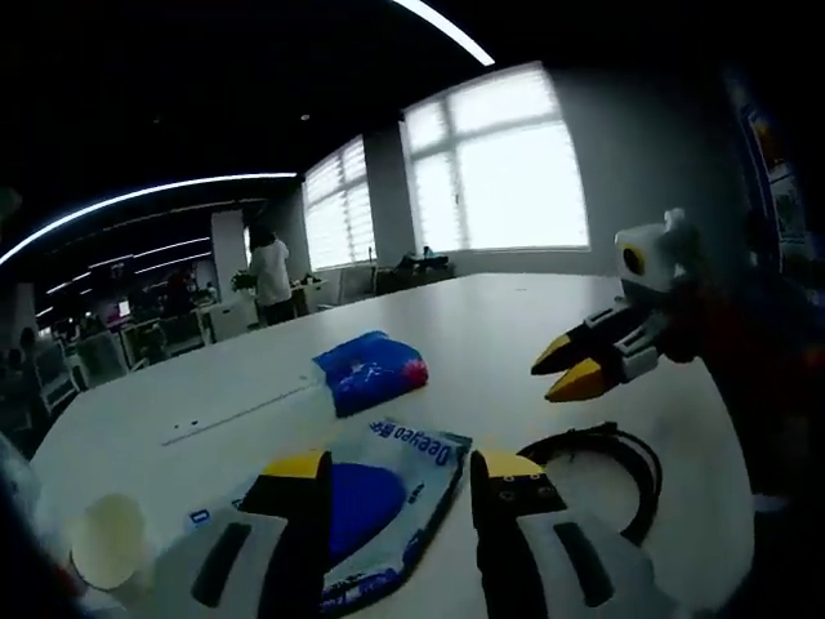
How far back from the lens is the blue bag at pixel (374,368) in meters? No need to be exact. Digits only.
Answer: 0.34
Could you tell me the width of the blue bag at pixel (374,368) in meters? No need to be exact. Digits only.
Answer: 0.12
